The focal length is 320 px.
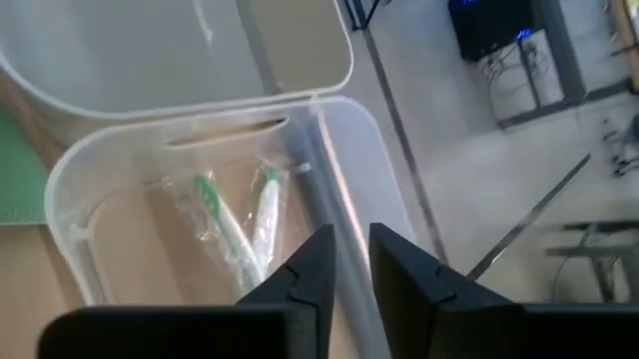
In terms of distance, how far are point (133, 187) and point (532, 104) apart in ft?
11.334

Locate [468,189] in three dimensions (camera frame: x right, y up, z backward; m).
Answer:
(0.932, -0.069, -2.102)

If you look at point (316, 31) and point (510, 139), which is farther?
point (510, 139)

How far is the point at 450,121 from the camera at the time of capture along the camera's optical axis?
2109 millimetres

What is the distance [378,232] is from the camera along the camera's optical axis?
0.095 meters

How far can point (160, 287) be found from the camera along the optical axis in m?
0.166

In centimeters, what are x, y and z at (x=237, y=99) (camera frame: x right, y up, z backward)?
(-5.7, 5.2, -20.8)

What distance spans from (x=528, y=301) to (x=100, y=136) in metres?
2.916

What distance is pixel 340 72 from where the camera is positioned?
0.554 feet

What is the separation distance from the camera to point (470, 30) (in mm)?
2331

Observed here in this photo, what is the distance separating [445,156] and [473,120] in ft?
1.772

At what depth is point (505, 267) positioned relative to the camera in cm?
223.5

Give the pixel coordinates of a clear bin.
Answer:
(69, 215)

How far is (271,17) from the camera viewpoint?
20.4cm

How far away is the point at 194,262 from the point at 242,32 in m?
0.153

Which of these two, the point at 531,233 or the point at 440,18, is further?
the point at 531,233

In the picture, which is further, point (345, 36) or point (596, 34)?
point (596, 34)

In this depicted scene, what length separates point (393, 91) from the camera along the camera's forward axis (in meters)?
1.781
